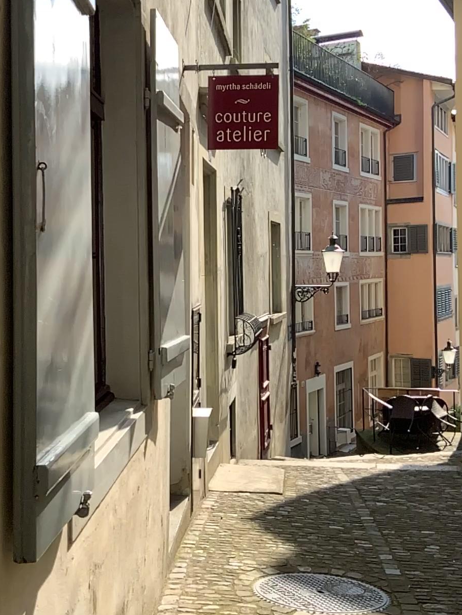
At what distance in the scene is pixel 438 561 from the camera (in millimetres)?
4854

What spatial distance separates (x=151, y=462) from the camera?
3733mm

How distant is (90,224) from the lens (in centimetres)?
264

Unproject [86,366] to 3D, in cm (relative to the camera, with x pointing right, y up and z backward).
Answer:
(-40, -16, -226)

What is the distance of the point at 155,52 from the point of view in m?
3.63

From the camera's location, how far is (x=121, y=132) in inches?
137

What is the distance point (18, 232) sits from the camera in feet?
5.41

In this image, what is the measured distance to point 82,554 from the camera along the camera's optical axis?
2325 millimetres

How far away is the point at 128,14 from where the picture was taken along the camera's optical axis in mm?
3464

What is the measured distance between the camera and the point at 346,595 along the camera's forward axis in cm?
420
